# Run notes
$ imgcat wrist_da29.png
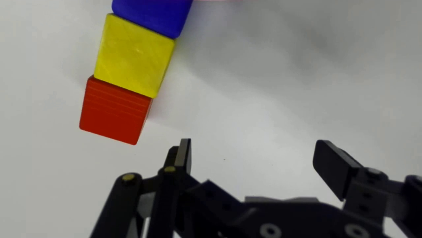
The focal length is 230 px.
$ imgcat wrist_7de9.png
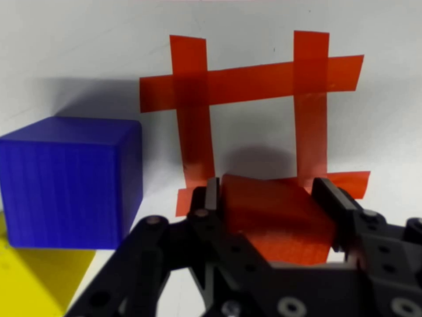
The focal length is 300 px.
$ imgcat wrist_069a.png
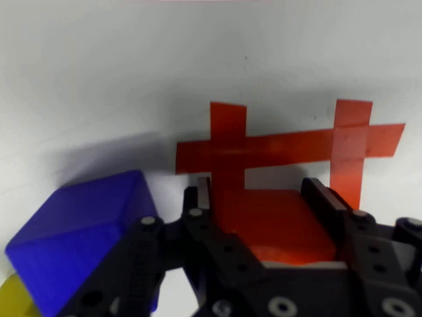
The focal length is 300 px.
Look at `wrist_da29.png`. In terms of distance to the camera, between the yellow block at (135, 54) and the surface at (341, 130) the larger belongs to the surface at (341, 130).
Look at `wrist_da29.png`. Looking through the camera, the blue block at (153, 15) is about 15.6 cm away.
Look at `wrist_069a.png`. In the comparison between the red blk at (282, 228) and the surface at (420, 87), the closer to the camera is the red blk at (282, 228).
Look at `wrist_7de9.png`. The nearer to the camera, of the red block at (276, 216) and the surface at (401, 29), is the red block at (276, 216).
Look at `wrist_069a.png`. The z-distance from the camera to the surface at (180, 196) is 16.7 cm.
